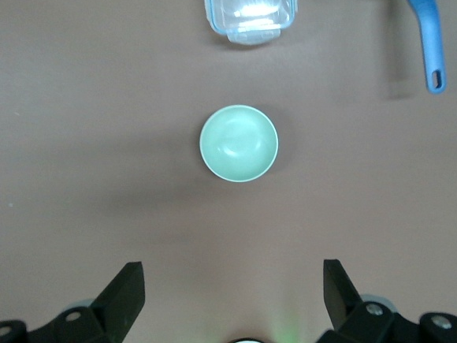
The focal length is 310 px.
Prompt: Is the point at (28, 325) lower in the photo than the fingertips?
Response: Yes.

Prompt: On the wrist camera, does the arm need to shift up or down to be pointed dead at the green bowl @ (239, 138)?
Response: Up.

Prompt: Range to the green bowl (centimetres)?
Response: ~55.5 centimeters.

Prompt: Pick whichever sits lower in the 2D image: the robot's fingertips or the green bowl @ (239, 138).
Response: The robot's fingertips.

